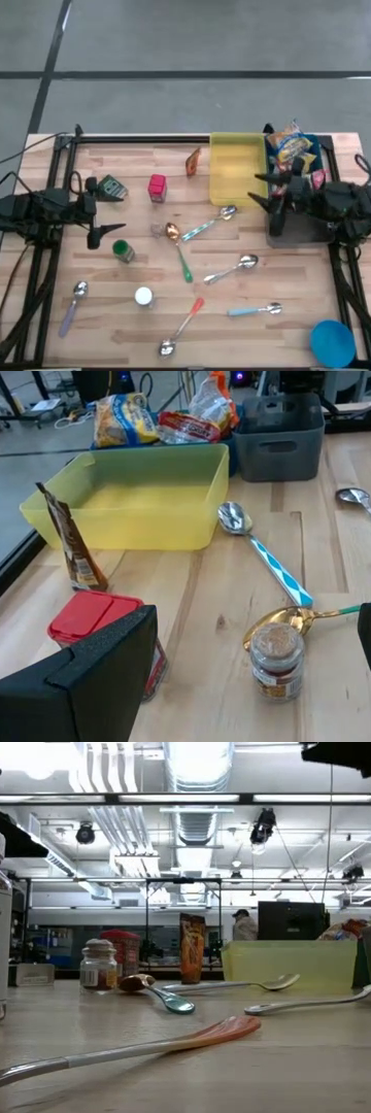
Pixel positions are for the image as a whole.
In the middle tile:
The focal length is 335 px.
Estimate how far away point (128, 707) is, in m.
0.085
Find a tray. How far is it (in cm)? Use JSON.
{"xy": [138, 499], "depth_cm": 54.8}
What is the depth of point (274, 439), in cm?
48.6
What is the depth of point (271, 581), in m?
0.367
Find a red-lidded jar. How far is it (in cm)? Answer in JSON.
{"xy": [88, 614], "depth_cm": 24.7}
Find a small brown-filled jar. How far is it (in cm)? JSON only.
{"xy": [274, 662], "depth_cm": 23.4}
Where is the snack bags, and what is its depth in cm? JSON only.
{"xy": [125, 420], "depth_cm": 56.4}
